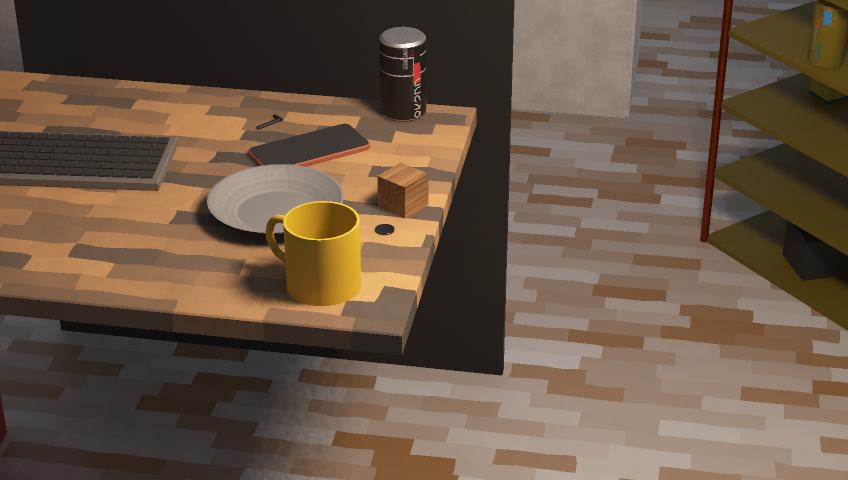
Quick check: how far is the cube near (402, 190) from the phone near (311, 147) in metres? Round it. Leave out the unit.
0.2

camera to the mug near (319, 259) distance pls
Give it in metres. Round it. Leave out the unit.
1.9

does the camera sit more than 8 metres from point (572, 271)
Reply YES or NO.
NO

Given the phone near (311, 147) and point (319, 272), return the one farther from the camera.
phone near (311, 147)

